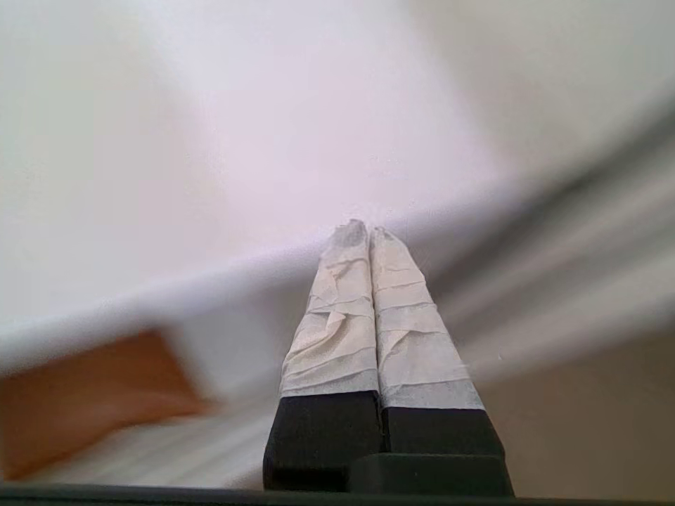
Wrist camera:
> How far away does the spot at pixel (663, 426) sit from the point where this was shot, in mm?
approximately 1148 mm
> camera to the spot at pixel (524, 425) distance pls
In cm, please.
approximately 94.7 cm
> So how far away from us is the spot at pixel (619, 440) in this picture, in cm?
approximately 105.5 cm
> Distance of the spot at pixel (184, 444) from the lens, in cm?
approximately 59.5 cm
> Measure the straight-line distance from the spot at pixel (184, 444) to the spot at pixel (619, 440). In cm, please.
approximately 97.5 cm
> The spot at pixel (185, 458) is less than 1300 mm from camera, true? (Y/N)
Y
